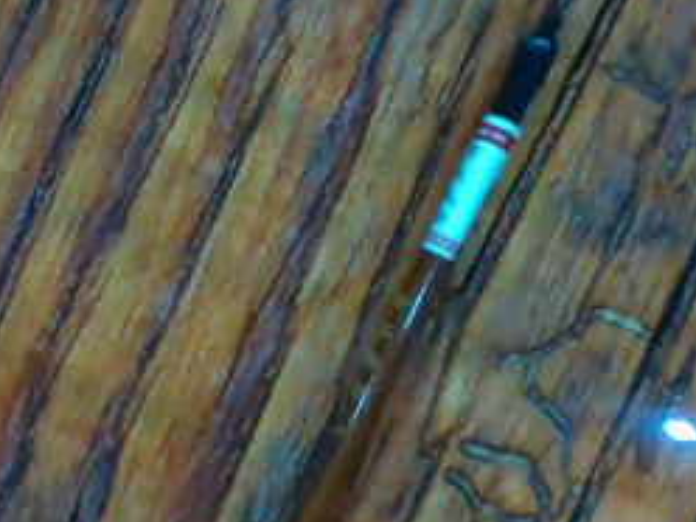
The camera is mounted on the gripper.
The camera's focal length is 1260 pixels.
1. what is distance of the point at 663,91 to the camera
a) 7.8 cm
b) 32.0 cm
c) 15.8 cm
b
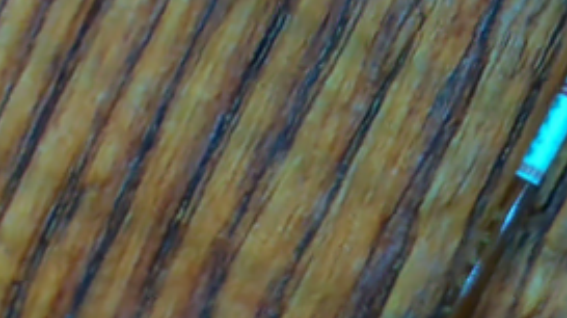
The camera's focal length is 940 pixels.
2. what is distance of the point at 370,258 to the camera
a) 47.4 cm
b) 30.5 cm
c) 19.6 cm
b
